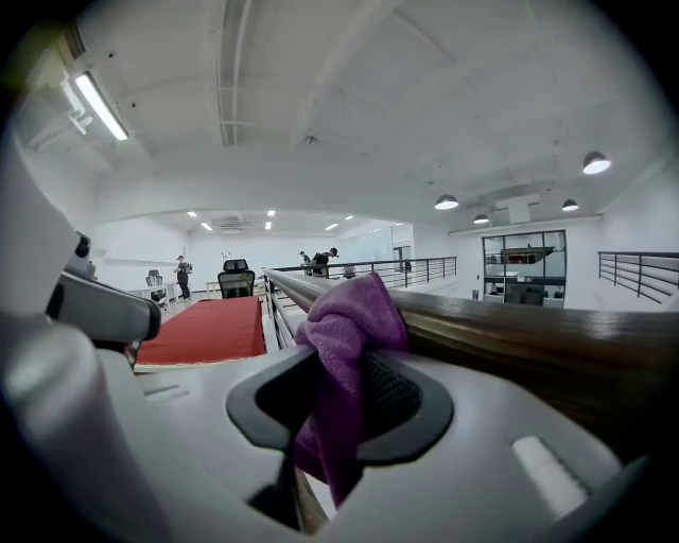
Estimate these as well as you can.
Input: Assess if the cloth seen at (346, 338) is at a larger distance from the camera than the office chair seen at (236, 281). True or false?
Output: false
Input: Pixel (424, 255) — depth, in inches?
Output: 219.3
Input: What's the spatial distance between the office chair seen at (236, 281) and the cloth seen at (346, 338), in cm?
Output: 240.8
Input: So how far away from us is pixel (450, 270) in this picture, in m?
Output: 6.349
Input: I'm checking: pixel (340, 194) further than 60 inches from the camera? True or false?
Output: true
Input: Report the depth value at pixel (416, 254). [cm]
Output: 530.3
